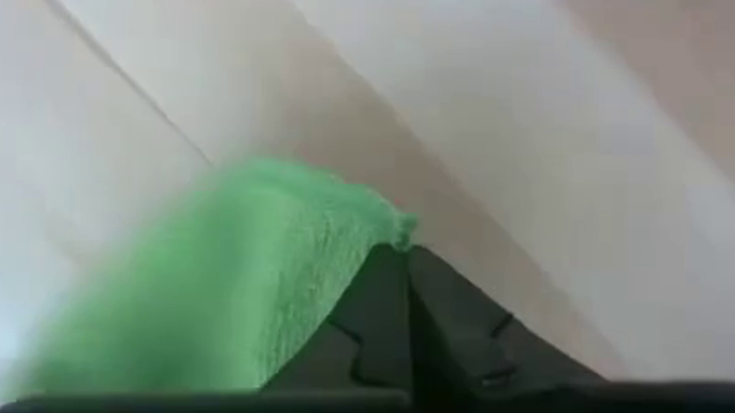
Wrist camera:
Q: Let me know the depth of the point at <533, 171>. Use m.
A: 0.141 meters
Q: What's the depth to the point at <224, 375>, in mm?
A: 160 millimeters
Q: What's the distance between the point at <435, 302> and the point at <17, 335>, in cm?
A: 14.8 centimeters
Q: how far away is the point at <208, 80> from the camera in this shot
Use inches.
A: 5.8 inches
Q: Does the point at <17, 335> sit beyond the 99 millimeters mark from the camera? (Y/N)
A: Y
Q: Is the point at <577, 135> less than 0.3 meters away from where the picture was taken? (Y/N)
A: Y
